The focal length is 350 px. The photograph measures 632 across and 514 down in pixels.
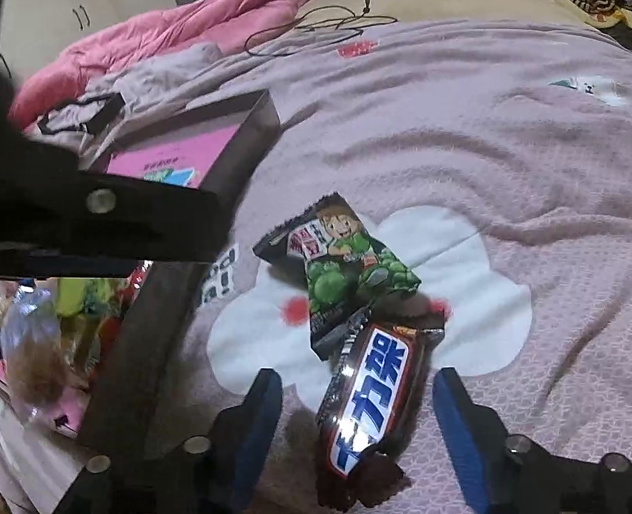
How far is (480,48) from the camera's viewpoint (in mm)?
317

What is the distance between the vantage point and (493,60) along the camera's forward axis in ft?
0.95

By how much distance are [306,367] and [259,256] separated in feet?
0.19

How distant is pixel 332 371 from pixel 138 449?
10.8cm

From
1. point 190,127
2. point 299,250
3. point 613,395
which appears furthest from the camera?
point 190,127

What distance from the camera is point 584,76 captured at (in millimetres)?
235

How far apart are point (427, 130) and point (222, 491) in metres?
0.20

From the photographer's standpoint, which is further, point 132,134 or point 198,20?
point 198,20

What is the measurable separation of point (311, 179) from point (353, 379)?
0.450 ft

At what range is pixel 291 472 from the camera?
0.11 meters

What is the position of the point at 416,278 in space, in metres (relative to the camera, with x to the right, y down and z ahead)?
(0.040, 0.008, 0.137)

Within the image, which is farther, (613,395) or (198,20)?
(198,20)

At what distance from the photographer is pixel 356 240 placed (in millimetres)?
152

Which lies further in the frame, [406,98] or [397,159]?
[406,98]

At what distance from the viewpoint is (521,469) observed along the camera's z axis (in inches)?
2.25

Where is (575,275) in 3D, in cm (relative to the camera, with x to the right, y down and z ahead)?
(11.4, 0.6, 12.4)

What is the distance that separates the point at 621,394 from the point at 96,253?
6.43 inches

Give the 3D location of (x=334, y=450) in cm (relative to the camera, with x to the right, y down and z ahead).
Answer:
(0.5, 6.1, 9.9)

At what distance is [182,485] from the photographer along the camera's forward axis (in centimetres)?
6.0

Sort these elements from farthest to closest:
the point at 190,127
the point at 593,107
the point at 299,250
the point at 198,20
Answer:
the point at 198,20, the point at 190,127, the point at 593,107, the point at 299,250

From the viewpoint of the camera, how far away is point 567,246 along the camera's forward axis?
0.441ft

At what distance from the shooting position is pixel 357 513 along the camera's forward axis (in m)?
0.09
